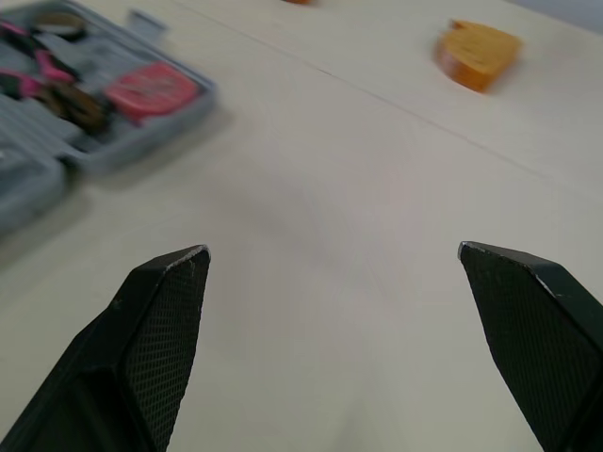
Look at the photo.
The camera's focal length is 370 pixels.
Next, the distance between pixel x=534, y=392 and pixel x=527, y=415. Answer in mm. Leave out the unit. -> 7
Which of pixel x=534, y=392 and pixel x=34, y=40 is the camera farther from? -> pixel x=34, y=40
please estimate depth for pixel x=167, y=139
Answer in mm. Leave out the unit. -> 265
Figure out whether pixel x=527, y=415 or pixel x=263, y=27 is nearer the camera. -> pixel x=527, y=415
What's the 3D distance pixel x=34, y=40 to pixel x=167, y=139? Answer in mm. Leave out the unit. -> 150
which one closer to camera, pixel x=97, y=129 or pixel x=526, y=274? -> pixel x=526, y=274
